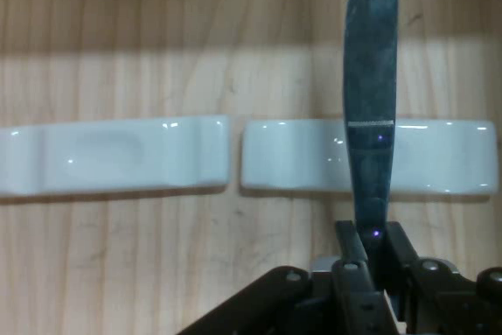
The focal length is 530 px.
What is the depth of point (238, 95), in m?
0.260
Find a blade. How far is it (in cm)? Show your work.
Pixel: (372, 13)
Opposite edges: (344, 90), (395, 91)
Size in pixels = sqrt((395 - 344)**2 + (91 - 90)**2) = 51 px
True size ~ 1.7 cm
Distance = focal length * true size / size in pixels = 530 * 1.7 / 51 = 17.7 cm
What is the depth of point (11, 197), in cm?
25.9
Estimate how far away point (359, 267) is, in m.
0.139
